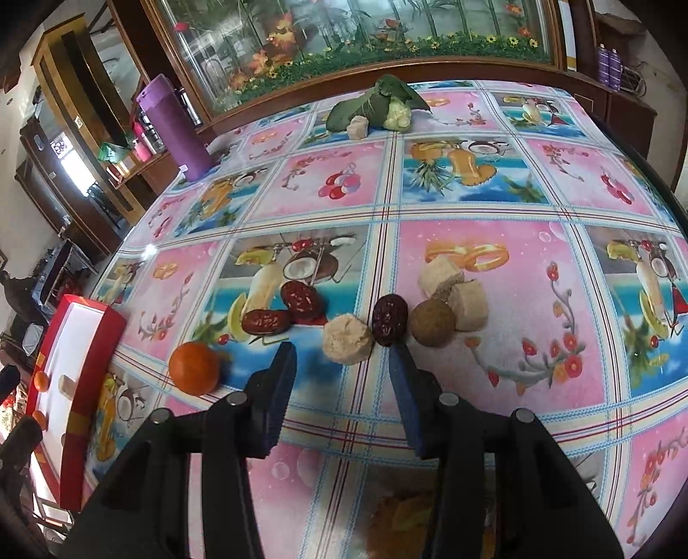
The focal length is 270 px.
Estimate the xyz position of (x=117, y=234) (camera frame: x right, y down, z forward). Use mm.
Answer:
(-3067, -669, 2619)

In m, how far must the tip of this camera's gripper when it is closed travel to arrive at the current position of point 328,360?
0.010

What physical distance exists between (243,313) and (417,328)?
0.116 meters

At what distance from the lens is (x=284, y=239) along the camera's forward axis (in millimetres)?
203

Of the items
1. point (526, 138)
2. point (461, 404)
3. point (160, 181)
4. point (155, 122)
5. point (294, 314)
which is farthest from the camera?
point (160, 181)

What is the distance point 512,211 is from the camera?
0.156m

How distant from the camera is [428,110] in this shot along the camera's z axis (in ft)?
0.894

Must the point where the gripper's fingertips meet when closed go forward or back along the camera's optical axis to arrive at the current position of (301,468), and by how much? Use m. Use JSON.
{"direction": "back", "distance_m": 0.027}

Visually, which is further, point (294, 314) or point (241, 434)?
point (294, 314)

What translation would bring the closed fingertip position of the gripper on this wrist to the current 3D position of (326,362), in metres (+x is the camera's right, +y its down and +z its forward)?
(-0.009, 0.004, 0.005)

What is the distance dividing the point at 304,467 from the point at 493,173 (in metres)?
0.249

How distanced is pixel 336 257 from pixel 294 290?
41 millimetres

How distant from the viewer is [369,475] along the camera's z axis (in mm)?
93

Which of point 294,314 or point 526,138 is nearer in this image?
point 294,314

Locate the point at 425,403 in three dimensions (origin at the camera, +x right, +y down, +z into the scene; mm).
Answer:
(27, 38, 75)

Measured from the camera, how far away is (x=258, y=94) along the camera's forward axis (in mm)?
996

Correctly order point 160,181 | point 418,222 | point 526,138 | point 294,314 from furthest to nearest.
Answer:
point 160,181 → point 526,138 → point 418,222 → point 294,314

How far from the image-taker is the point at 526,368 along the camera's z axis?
0.099 metres

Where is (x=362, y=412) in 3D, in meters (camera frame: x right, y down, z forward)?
(0.010, 0.060, 0.113)

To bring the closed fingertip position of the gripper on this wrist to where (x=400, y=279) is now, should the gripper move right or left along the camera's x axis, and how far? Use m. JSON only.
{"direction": "right", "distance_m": 0.033}

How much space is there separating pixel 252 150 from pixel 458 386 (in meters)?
0.442

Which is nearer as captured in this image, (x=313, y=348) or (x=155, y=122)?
(x=313, y=348)

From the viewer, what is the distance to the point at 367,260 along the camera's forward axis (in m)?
0.166

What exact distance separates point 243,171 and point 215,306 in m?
0.233

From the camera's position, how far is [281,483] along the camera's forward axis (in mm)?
99

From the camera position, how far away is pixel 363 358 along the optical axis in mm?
126

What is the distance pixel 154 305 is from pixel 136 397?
96 mm
